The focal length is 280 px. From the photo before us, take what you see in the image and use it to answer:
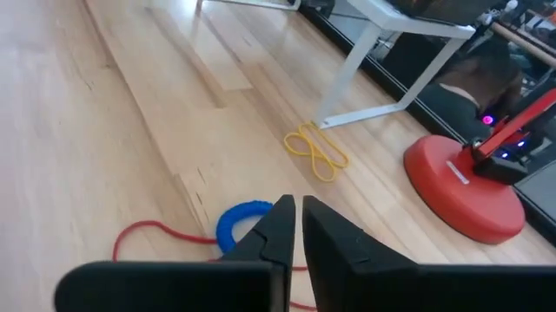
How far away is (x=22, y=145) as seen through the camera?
0.188 metres

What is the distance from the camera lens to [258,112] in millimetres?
308

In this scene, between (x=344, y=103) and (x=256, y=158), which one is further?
(x=344, y=103)

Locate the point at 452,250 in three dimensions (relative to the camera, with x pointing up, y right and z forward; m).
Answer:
(-0.092, 0.176, 0.278)

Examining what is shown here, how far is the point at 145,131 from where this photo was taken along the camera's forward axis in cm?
23.4

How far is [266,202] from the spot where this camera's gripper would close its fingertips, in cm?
11.8

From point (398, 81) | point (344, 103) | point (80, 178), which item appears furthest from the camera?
point (398, 81)

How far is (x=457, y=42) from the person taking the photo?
0.373 metres

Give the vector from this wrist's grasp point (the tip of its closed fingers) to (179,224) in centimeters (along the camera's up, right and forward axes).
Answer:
(-2.8, -7.7, 8.4)

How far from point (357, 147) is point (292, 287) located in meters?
0.194

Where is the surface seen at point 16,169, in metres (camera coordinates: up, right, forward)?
(-0.007, -0.165, 0.177)

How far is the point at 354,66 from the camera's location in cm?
27.0

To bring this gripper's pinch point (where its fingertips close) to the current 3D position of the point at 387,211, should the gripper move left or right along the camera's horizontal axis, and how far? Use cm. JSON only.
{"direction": "right", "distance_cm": 10.1}

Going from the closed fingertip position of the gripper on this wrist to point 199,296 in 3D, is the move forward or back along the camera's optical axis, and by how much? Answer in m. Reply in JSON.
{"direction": "back", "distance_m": 0.075}

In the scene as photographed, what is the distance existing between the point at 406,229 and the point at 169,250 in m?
0.217

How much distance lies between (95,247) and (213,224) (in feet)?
0.236

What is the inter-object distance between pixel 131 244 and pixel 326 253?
0.473ft

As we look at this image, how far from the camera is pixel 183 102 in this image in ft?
0.900

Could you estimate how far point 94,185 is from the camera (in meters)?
0.189

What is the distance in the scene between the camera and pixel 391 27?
0.795 feet

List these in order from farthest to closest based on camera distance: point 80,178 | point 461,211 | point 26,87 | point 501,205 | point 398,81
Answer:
point 398,81 > point 501,205 > point 461,211 > point 26,87 > point 80,178

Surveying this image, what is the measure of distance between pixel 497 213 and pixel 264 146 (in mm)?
260

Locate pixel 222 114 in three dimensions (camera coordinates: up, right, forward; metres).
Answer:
(0.044, -0.054, 0.284)

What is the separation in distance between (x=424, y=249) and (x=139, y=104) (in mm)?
296

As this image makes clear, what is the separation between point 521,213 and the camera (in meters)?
0.320

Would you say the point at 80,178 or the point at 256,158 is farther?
the point at 256,158

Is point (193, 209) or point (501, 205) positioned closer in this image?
point (193, 209)
